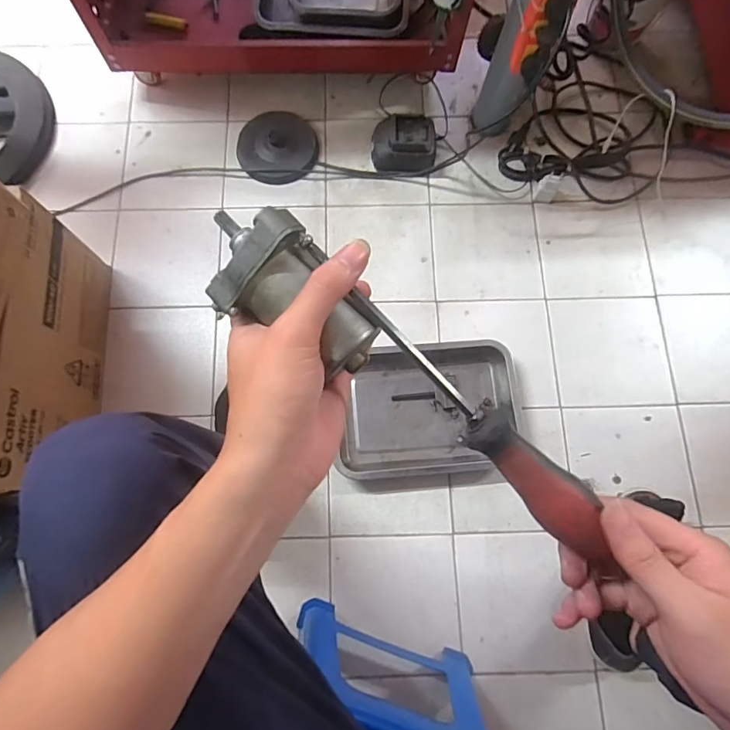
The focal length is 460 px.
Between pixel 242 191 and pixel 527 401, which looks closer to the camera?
pixel 527 401

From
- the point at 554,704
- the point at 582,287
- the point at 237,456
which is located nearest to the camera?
the point at 237,456

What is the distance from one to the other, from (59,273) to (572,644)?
3.117 ft

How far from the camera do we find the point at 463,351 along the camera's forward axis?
80.0cm

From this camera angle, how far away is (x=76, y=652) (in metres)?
0.228

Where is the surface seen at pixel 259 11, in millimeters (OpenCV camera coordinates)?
(-192, -641, 827)

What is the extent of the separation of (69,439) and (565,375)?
75.0 centimetres

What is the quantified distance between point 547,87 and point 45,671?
43.21 inches

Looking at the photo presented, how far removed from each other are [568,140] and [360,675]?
3.318 feet

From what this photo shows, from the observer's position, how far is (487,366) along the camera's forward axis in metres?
0.802

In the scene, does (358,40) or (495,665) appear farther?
(358,40)

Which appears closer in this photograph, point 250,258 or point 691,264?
point 250,258

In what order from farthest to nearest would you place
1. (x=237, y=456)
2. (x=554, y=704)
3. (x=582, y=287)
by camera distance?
(x=582, y=287) → (x=554, y=704) → (x=237, y=456)

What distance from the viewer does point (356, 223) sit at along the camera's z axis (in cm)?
85.9

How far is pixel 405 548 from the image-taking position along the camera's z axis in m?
0.744

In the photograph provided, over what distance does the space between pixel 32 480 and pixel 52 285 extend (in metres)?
0.489

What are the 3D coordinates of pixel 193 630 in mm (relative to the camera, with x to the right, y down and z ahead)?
(-89, 137, 236)

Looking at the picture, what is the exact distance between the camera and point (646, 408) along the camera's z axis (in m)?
0.806

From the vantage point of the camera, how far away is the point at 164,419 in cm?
37.8

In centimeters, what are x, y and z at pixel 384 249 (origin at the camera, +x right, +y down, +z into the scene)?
(3.5, -21.4, 85.2)

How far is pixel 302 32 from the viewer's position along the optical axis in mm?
848

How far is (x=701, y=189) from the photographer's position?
2.947 ft

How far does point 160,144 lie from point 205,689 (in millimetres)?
925
